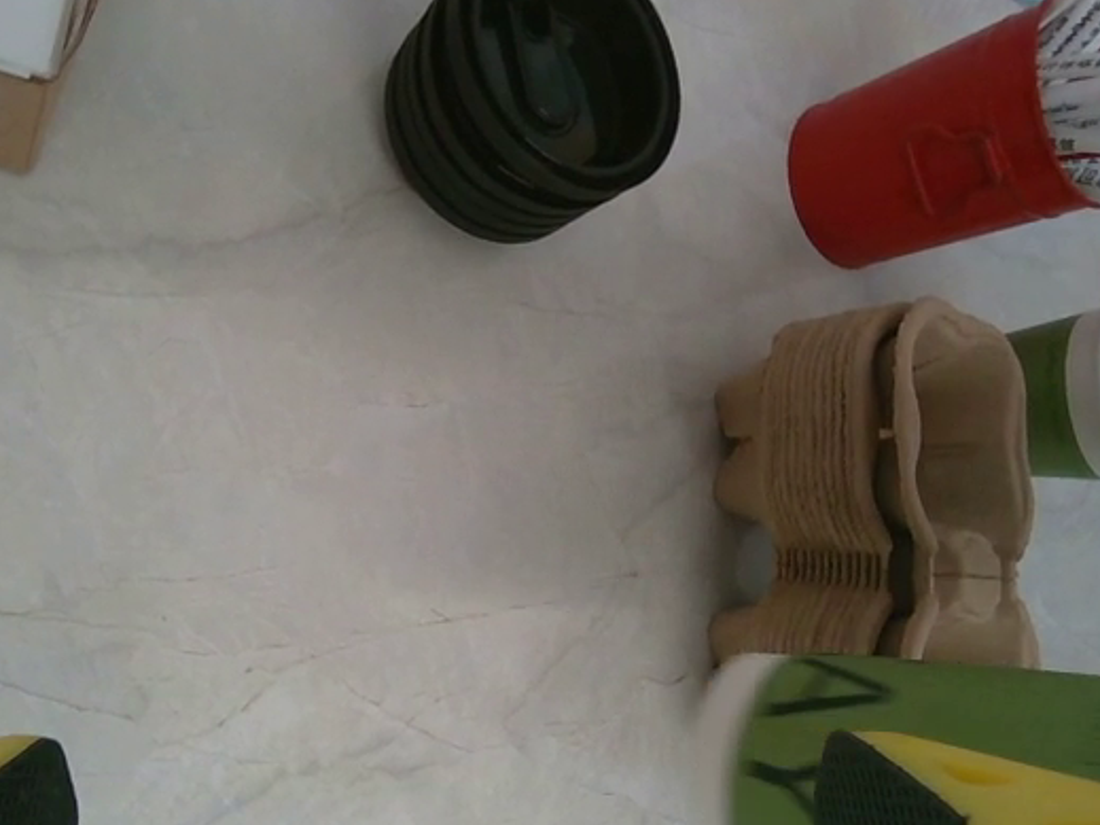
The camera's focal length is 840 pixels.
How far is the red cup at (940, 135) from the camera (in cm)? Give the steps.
Real size ≈ 11.3 cm
Opposite edges: (789, 174), (1042, 110)
Size in pixels = √((1042 - 789)² + (174 - 110)²) = 261 px
Depth = focal length × real size / size in pixels = 840 × 11.3 / 261 = 36.4 cm
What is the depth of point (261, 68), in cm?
28.5
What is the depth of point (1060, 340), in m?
0.382
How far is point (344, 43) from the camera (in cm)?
30.1
